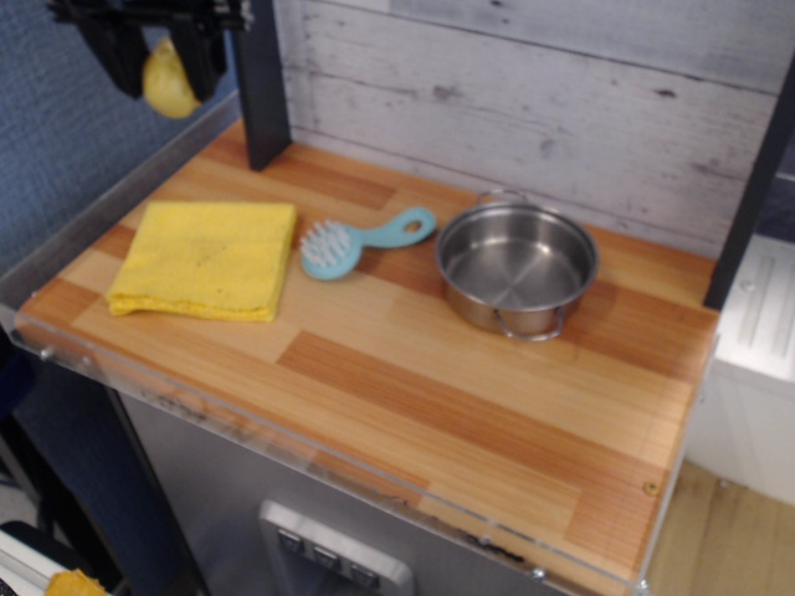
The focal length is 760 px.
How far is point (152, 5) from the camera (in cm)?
35.7
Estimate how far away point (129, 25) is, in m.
0.37
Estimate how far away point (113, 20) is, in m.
0.36
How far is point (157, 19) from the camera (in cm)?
35.9
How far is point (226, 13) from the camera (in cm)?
34.9
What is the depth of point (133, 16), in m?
0.36
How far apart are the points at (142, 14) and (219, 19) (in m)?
0.04
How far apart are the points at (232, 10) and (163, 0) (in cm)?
3.8
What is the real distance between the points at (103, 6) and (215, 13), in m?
0.06
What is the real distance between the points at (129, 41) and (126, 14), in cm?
2.4
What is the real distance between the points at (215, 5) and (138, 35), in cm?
6.2
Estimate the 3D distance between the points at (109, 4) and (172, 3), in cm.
3.1
